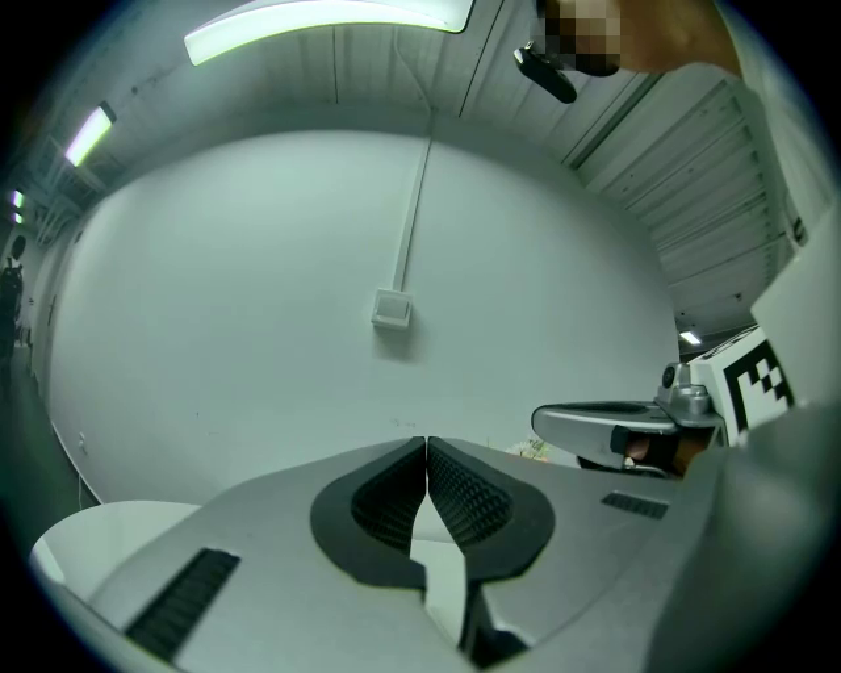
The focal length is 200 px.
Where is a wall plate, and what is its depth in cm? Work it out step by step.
Position in the image: (390, 309)
Edge pixels: (389, 328), (394, 290)
Size in pixels = sqrt((394 - 389)**2 + (328 - 290)**2) = 38 px
Actual size ~ 9.0 cm
Depth = focal length * actual size / size in pixels = 200 * 9.0 / 38 = 47.4 cm
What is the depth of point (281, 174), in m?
0.501
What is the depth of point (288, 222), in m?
0.477
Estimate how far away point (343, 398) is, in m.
0.432
